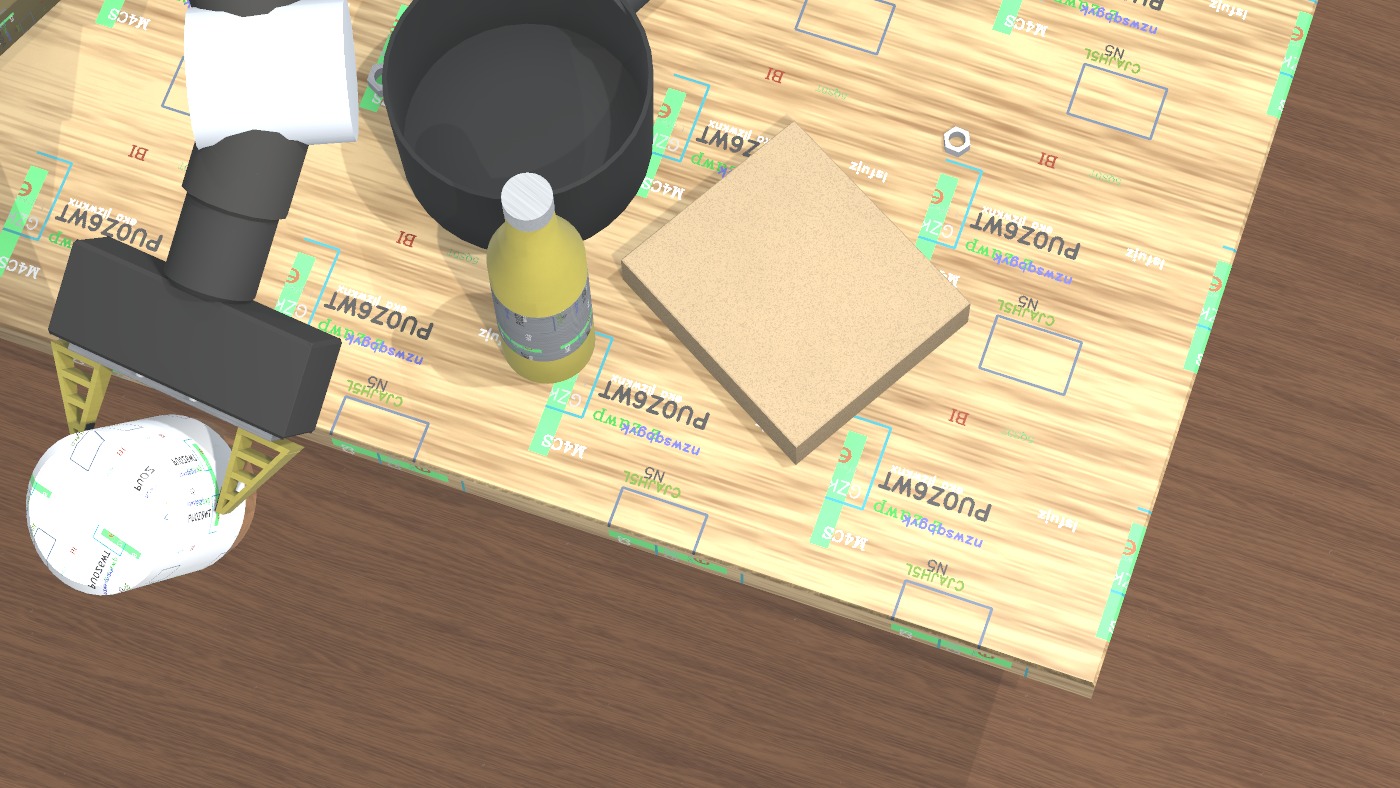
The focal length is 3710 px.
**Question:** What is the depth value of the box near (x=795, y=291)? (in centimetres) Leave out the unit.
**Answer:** 233

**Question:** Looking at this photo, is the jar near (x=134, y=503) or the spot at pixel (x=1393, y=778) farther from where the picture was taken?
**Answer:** spot at pixel (x=1393, y=778)

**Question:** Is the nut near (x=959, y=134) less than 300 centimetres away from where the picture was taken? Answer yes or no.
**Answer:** Yes.

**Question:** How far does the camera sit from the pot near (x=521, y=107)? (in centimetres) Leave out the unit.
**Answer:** 241

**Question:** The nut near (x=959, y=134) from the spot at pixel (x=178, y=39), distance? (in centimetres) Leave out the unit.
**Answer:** 52

